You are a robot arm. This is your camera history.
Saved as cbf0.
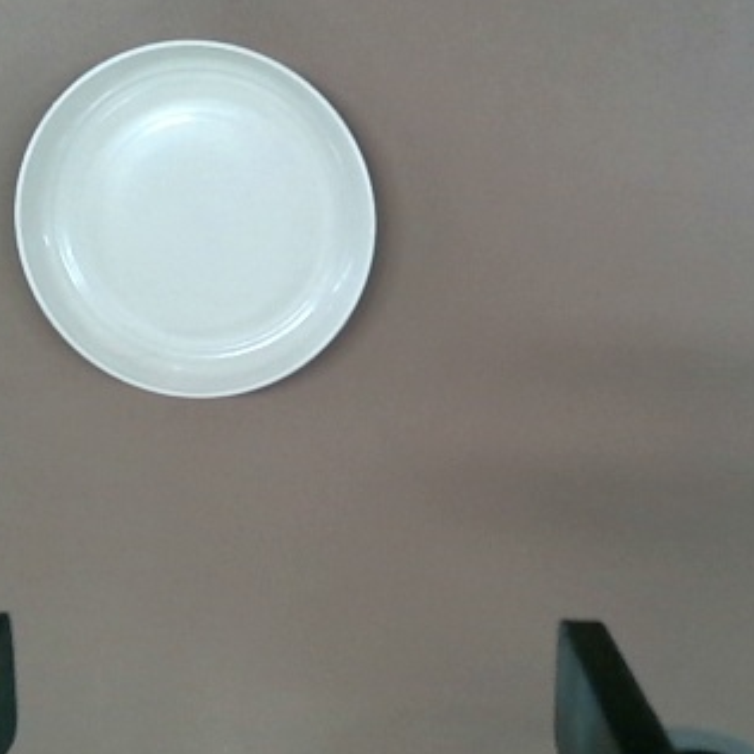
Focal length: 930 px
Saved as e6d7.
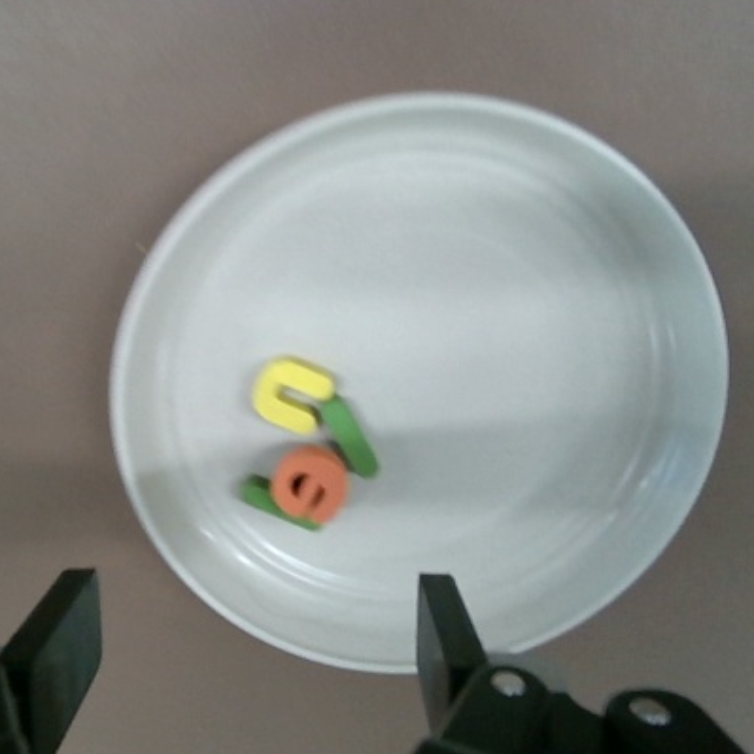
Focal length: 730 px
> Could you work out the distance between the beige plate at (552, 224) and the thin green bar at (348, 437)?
99 mm
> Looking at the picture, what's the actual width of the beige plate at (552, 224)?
198 mm
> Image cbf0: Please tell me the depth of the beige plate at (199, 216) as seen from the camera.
531 mm
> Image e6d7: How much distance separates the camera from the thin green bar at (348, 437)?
256 mm
